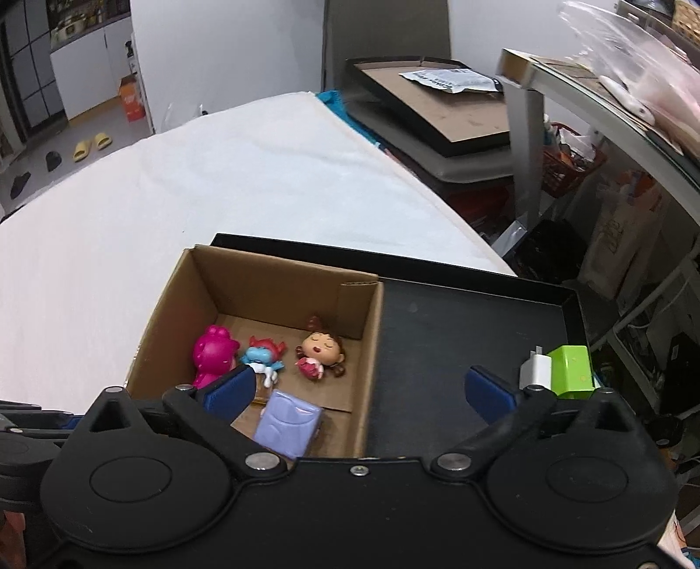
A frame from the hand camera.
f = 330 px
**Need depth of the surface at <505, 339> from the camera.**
Approx. 31.1 cm

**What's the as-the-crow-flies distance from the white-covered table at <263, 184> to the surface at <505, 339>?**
Approx. 37.0 cm

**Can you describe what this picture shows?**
A black gripper device is in front of a dark tray holding an open cardboard box of small colorful toys and a green and white object, on a white-covered table in a cluttered room.

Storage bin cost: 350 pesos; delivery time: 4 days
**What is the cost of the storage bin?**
The storage bin costs 350 pesos.

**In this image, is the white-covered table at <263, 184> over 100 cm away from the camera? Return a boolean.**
False

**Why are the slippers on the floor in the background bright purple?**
The bright slippers on the floor are yellow, not purple.

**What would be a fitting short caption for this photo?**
Small toys in a cardboard box

